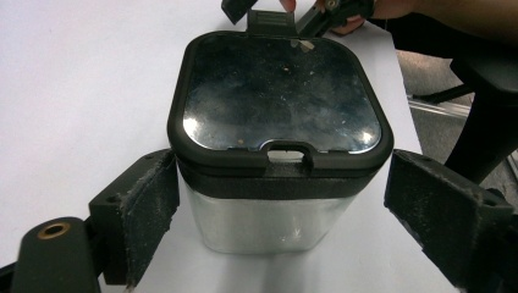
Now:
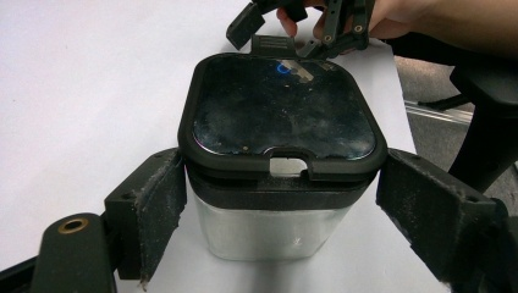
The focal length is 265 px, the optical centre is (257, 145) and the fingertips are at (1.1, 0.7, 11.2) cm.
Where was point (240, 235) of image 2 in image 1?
[236, 226]
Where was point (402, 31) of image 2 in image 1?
[404, 10]
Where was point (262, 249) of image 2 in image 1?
[259, 241]
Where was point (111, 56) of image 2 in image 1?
[99, 39]
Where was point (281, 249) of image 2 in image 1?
[280, 241]
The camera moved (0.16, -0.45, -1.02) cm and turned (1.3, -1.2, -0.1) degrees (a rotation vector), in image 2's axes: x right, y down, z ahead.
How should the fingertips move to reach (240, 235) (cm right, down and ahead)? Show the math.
Same point in image 1: (236, 226)
Lens distortion: small
Corrected for the turn = (236, 226) rotated by (-1.3, 1.2, 0.1) degrees = (241, 232)
Disparity in y = 232 - 235 = -3 px, too small to triangulate
Depth by eye ~ 10.1 cm
Right of the camera = (x - centre x) * depth / focal length = (240 - 257) * 10.1 / 265 = -0.6 cm
Down from the camera = (y - centre y) * depth / focal length = (235 - 145) * 10.1 / 265 = 3.4 cm
Offset = (right, down, depth) - fingertips = (-0.6, 3.4, 10.1) - (1.1, 0.7, 11.2) = (-1.7, 2.7, -1.1) cm
Between the fingers? no
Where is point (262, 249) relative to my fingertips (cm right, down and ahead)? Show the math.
Same point in image 1: (259, 241)
Lens distortion: small
Corrected for the turn = (259, 241) rotated by (-1.3, 1.2, 0.1) degrees = (264, 248)
Disparity in x = 264 - 262 = 2 px, too small to triangulate
Depth by eye ~ 12.6 cm
Right of the camera = (x - centre x) * depth / focal length = (262 - 257) * 12.6 / 265 = 0.2 cm
Down from the camera = (y - centre y) * depth / focal length = (249 - 145) * 12.6 / 265 = 4.9 cm
Offset = (right, down, depth) - fingertips = (0.2, 4.9, 12.6) - (1.1, 0.7, 11.2) = (-0.9, 4.2, 1.4) cm
Between the fingers? no
